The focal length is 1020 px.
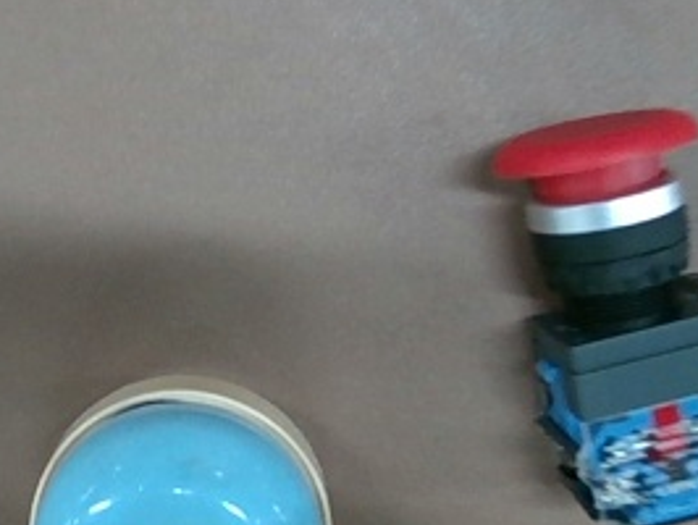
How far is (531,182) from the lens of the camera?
0.199 meters

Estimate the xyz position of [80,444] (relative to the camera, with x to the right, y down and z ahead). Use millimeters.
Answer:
(-53, 36, 195)

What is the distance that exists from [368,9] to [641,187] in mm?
66

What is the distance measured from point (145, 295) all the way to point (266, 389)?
0.108ft

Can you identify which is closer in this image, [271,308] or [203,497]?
[203,497]

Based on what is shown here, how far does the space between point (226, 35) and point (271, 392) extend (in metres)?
0.076

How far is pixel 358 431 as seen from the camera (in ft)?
0.731

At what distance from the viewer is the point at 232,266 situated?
21.6 cm

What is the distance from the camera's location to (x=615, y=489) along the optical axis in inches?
7.89

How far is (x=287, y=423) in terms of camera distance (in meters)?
0.215

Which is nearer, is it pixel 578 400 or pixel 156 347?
pixel 578 400

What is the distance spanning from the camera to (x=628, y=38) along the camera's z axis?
218 millimetres

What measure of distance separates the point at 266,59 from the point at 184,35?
0.70 inches

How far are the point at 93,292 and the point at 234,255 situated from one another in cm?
3.1

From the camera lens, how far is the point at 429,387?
0.731 ft

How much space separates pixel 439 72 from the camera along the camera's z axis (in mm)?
215

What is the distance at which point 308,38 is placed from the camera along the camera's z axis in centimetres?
21.1

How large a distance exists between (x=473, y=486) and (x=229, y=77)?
103 millimetres

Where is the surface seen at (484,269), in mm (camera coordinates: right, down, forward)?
(28, 1, 221)

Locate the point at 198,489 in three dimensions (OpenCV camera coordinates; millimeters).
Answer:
(-28, 42, 187)
